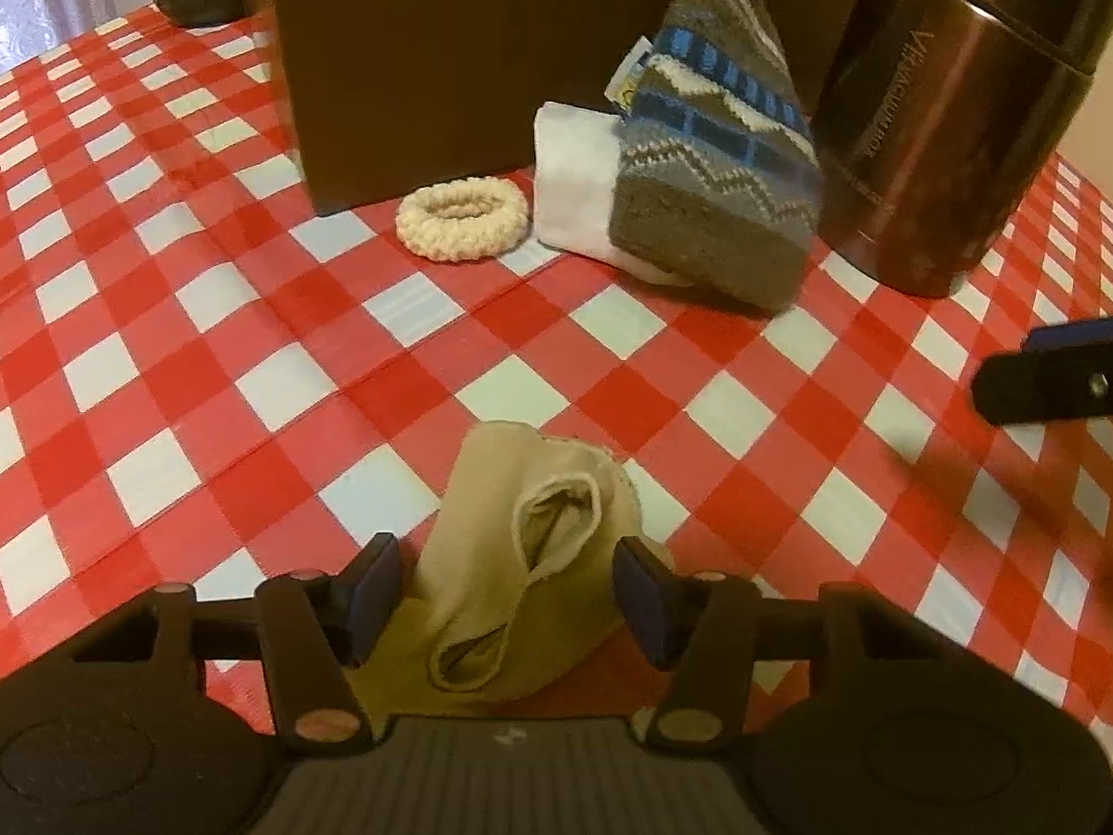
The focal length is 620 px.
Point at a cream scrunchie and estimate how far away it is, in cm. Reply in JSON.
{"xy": [461, 216], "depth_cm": 24.7}
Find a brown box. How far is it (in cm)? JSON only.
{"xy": [443, 54], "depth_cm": 20.7}
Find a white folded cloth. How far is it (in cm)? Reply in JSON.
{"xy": [576, 171], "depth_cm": 22.5}
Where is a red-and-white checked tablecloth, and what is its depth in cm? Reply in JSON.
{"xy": [110, 304], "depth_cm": 21.3}
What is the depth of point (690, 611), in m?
0.10
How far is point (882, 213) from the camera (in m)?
0.23
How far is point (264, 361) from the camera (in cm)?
20.3
